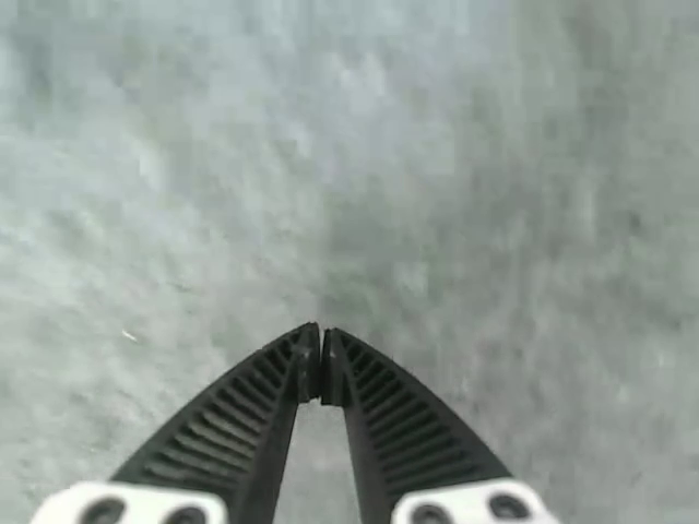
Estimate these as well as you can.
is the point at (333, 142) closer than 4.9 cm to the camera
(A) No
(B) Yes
A
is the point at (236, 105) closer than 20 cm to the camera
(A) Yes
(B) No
A
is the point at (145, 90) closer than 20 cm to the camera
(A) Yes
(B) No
A
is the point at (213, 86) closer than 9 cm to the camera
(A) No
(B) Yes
A
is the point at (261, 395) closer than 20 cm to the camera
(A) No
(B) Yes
B
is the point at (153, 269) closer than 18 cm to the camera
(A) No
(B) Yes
B
